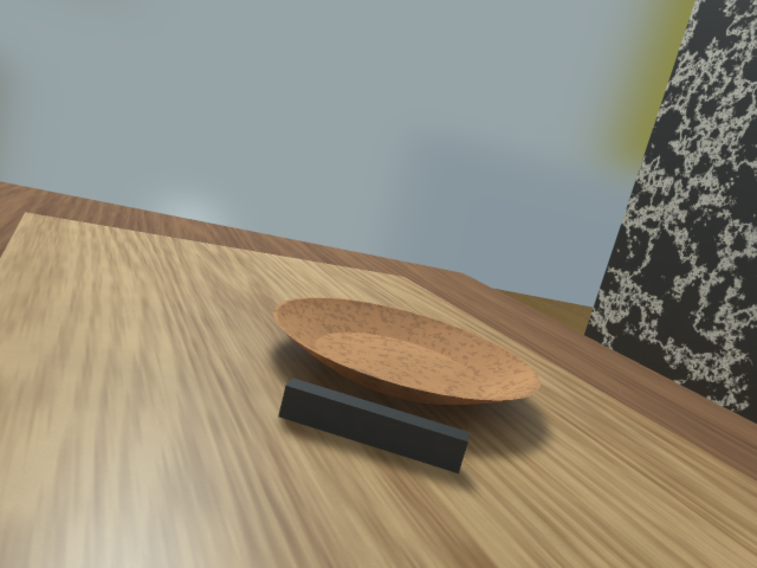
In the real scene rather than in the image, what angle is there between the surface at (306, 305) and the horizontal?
33 degrees
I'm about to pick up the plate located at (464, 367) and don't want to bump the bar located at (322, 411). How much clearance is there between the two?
16 mm
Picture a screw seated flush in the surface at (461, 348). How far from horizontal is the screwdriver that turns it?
61 degrees
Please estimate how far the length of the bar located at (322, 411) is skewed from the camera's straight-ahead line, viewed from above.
84 degrees
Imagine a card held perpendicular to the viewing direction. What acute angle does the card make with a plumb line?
10 degrees
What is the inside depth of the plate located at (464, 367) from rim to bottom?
13 mm
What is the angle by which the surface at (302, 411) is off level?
90 degrees
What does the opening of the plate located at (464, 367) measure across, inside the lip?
140 mm
